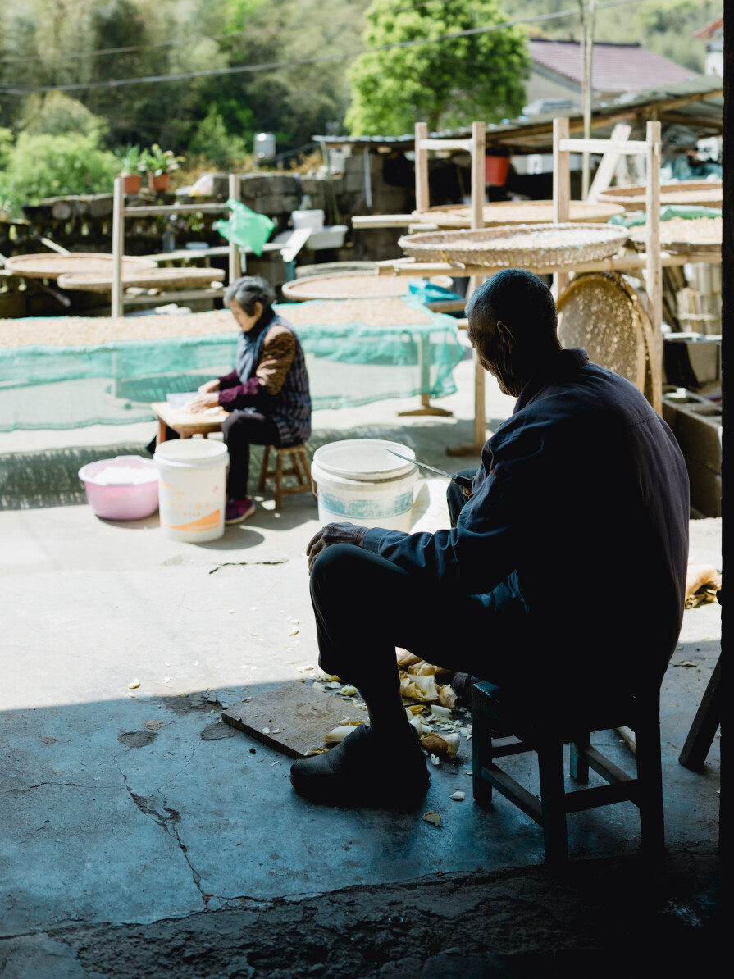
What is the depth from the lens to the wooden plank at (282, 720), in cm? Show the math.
Edge pixels: (222, 718), (359, 712)
Actual size across the view ≈ 39.2 cm
Size in the image = √((359 - 222)² + (718 - 712)²) = 137 px
Focal length ≈ 1010 px
Depth = focal length × actual size / size in the image = 1010 × 39.2 / 137 = 289.0 cm
